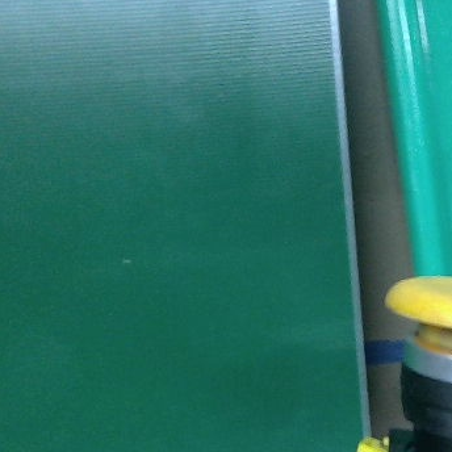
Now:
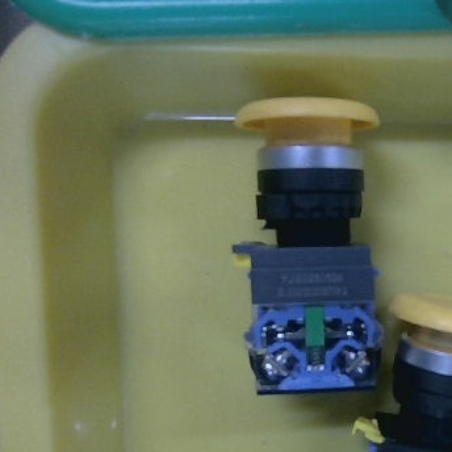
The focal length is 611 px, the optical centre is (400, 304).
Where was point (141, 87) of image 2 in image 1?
out of view
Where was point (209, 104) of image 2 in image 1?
out of view
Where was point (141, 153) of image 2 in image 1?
out of view
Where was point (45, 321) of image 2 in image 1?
out of view
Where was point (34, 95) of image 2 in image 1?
out of view
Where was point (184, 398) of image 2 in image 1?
out of view
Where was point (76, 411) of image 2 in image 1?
out of view
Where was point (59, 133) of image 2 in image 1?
out of view
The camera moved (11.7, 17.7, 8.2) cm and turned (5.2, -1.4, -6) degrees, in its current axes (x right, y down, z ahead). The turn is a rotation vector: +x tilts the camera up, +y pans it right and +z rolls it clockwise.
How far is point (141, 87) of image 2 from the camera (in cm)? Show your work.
Match in image 1: out of view, so can't triangulate
Depth by eye ≈ 16.6 cm
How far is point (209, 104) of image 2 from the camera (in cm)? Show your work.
Match in image 1: out of view, so can't triangulate
Depth by eye ≈ 17.5 cm
